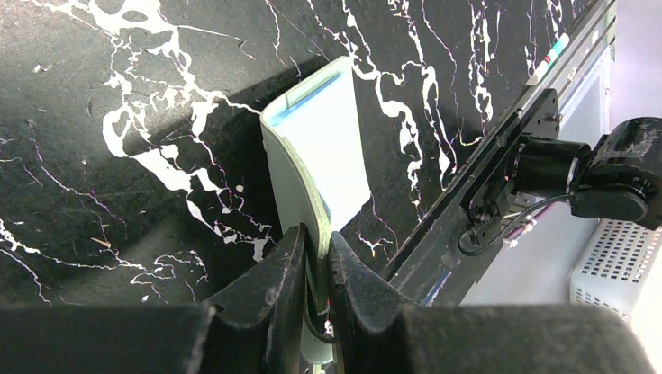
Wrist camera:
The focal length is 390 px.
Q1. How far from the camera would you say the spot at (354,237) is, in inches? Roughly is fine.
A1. Around 11 in.

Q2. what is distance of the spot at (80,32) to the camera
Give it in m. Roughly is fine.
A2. 0.15 m from the camera.

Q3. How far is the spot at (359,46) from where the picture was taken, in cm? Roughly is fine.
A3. Its depth is about 25 cm.

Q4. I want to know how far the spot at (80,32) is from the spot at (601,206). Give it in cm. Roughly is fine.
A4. approx 40 cm

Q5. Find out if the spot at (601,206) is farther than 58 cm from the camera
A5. no

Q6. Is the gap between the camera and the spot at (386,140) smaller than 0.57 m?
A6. yes

